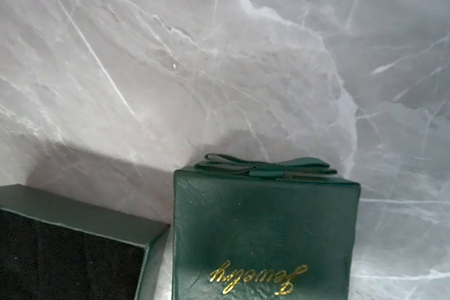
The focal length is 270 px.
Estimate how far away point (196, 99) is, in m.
0.138
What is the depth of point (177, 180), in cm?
12.2
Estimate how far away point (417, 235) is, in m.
0.143
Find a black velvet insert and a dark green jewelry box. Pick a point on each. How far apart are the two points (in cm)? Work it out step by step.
Black velvet insert: pixel (62, 282), depth ≈ 13.1 cm
Dark green jewelry box: pixel (264, 220), depth ≈ 12.3 cm
Gap in the image plane ≈ 10.2 cm
Depth gap = 13.1 − 12.3 = 0.8 cm
Total distance = √(gap in the image plane² + depth gap²) = √(10.2² + 0.8²) = 10.2 cm
